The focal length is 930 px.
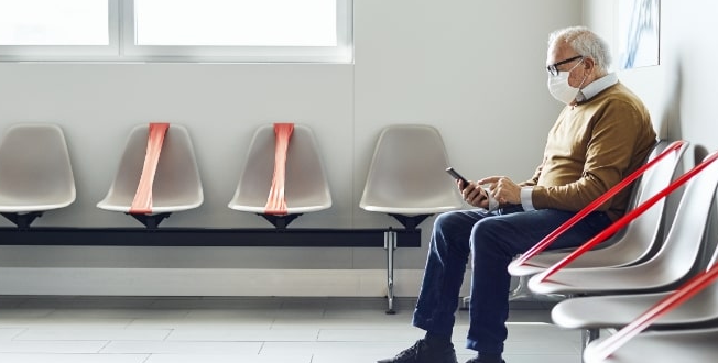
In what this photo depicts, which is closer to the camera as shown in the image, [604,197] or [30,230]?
[604,197]

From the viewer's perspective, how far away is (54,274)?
4.57 metres

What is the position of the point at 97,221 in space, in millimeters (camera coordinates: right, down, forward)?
(-1315, 202, 4613)

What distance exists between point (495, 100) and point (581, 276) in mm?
2329

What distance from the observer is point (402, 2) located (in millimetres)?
4589

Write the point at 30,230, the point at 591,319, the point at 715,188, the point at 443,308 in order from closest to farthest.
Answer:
the point at 591,319 → the point at 715,188 → the point at 443,308 → the point at 30,230

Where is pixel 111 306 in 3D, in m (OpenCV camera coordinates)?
(-1.16, 0.59, 4.32)

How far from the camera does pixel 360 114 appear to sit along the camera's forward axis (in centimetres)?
461

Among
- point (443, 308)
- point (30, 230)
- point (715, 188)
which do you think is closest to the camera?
point (715, 188)

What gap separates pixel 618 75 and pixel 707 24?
1121mm

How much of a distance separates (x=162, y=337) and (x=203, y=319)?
36cm

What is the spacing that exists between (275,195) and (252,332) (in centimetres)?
71

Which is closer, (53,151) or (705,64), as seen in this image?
(705,64)

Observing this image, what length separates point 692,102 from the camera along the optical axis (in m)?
2.79

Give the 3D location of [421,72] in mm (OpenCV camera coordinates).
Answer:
(307, -542, 4604)

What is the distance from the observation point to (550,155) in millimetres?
3208

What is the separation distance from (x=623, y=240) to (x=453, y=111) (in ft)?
6.35

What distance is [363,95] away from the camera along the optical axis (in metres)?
4.60

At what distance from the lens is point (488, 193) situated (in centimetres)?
311

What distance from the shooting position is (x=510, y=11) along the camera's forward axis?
4.60m

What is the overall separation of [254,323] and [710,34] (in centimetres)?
221

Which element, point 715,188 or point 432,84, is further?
point 432,84

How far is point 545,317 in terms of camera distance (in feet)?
13.5
